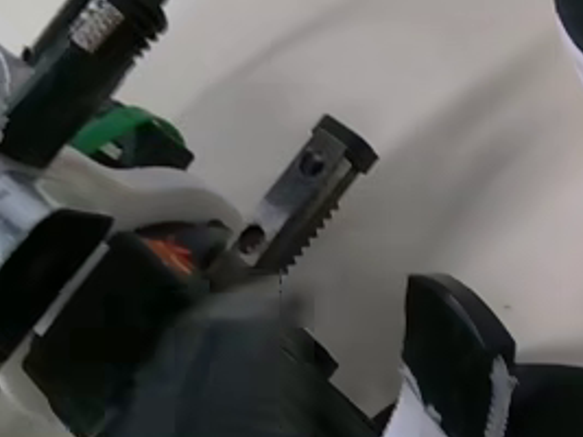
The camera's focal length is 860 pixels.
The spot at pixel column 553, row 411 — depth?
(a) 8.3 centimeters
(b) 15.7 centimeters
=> b
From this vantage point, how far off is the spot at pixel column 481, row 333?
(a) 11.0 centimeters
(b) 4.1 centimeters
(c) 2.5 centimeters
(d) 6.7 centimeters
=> a
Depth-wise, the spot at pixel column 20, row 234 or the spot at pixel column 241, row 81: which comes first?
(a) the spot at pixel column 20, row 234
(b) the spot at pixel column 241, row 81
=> a
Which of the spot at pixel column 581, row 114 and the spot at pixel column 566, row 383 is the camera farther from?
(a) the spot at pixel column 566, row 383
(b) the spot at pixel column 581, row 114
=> b
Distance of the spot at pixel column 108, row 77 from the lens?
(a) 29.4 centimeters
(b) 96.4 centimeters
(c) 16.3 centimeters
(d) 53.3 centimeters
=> c
